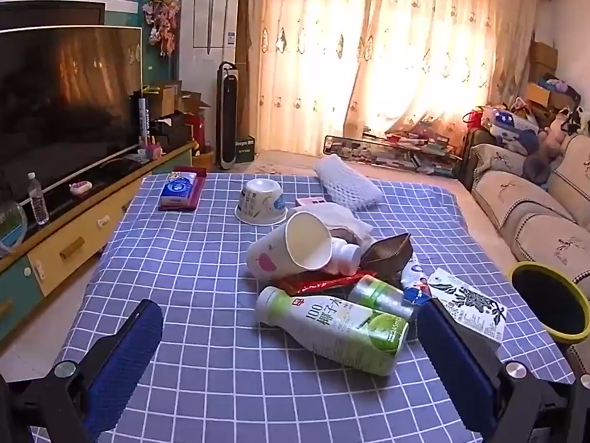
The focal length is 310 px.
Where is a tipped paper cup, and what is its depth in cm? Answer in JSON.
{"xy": [290, 252], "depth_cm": 32.6}
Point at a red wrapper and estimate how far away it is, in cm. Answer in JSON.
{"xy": [318, 283], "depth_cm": 32.7}
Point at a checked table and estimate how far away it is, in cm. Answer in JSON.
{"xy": [197, 391], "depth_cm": 24.2}
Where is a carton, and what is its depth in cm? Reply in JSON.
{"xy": [472, 308], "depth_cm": 31.0}
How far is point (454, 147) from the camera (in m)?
2.595
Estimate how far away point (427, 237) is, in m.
0.508
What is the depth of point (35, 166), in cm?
116.6
